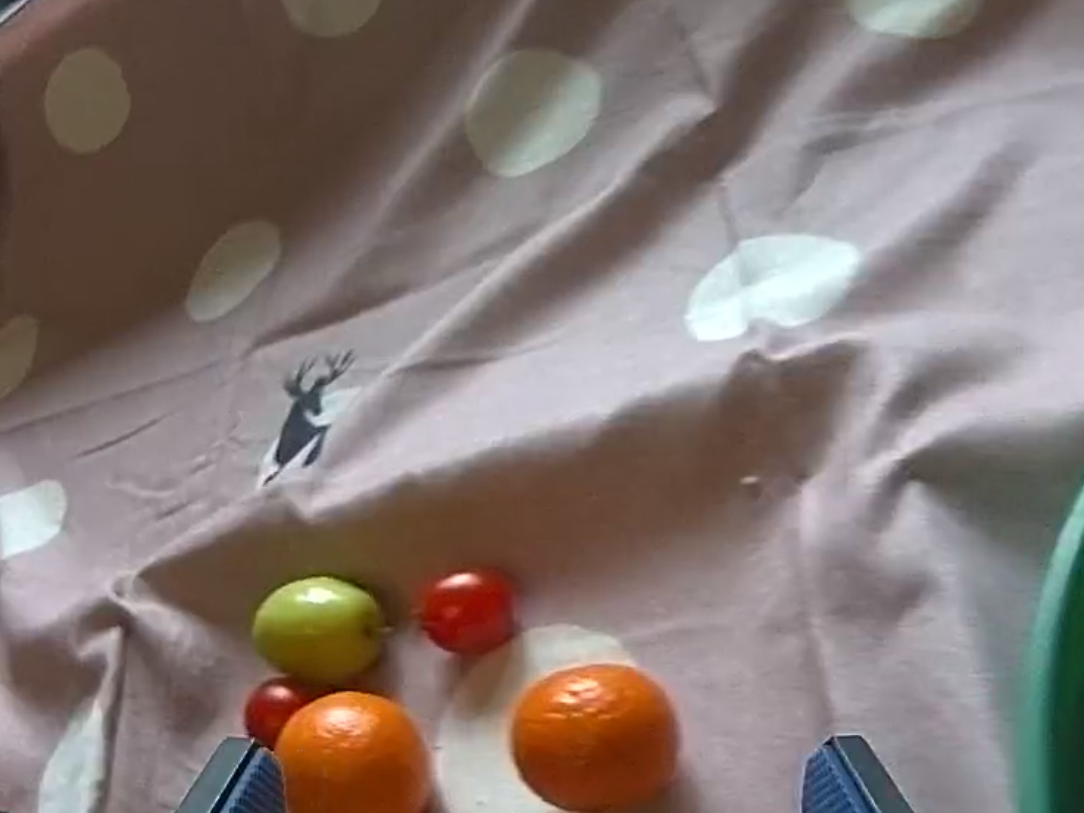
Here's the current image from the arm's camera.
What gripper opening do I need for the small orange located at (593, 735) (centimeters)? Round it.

That'd be about 4 cm.

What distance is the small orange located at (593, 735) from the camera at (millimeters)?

It's roughly 211 mm from the lens.

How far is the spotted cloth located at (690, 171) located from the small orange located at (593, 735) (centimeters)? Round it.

My estimate is 25 cm.

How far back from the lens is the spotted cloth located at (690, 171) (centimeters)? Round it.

Around 36 cm.

